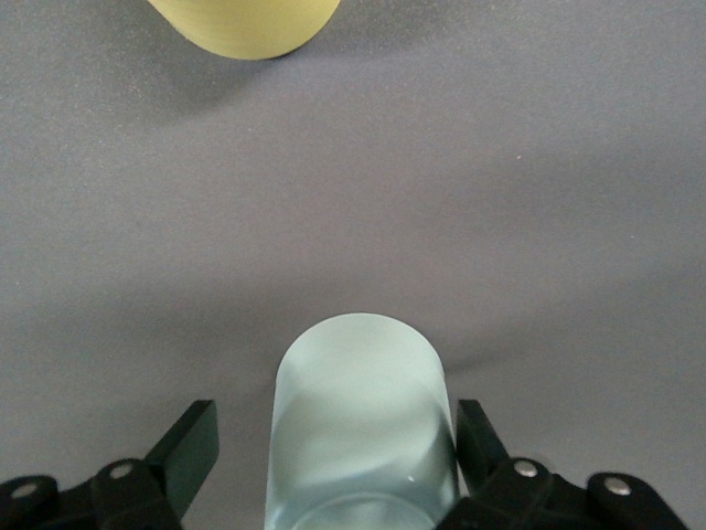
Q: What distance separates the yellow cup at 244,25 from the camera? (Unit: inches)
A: 4.9
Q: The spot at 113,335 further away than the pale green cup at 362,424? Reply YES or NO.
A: YES
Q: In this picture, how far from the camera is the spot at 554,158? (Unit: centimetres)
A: 17.0
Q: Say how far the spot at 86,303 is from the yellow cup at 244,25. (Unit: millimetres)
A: 131
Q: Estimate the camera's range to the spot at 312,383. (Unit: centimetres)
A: 14.9
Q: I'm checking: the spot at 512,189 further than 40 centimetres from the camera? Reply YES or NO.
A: NO
